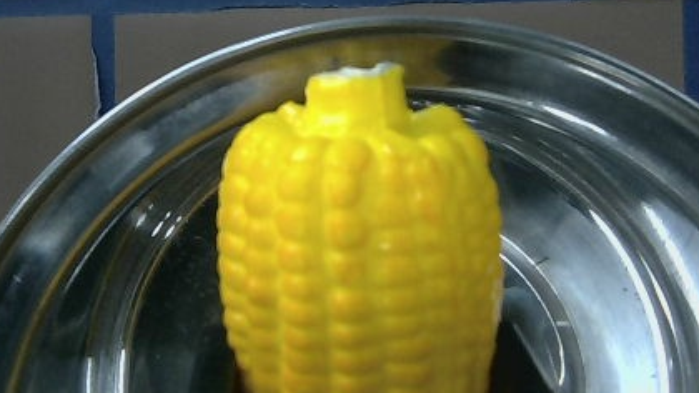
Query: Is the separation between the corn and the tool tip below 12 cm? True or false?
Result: True
